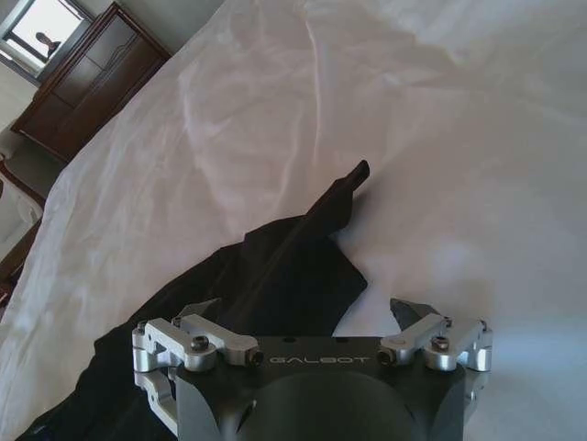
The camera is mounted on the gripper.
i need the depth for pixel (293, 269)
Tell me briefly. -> Its depth is about 25.2 cm.
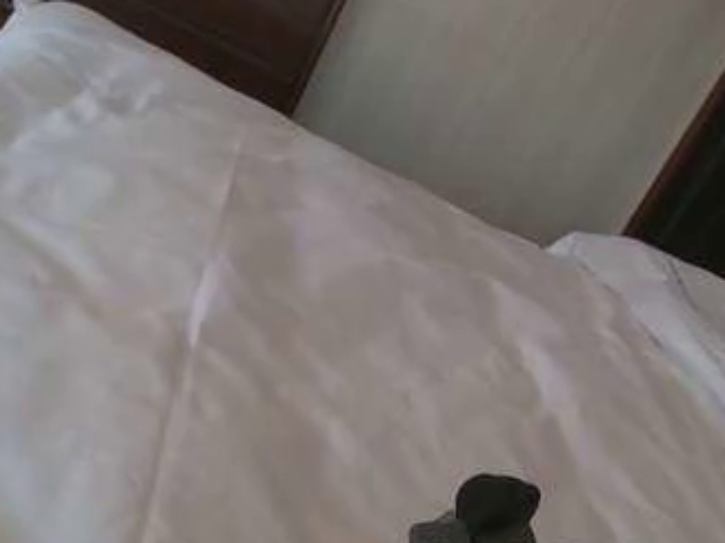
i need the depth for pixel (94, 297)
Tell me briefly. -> Its depth is about 65.8 cm.
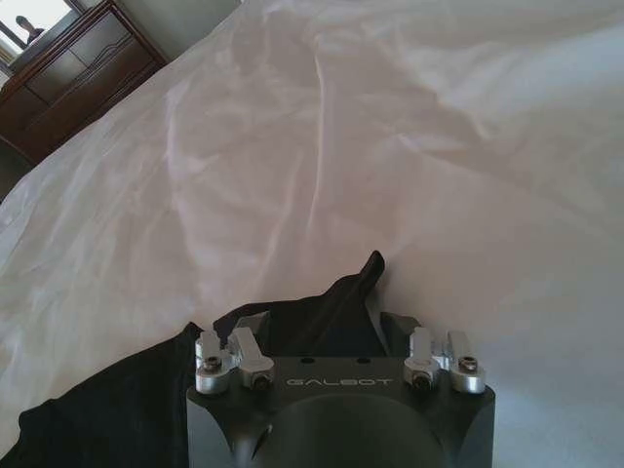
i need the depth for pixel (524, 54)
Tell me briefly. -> Its depth is about 28.4 cm.
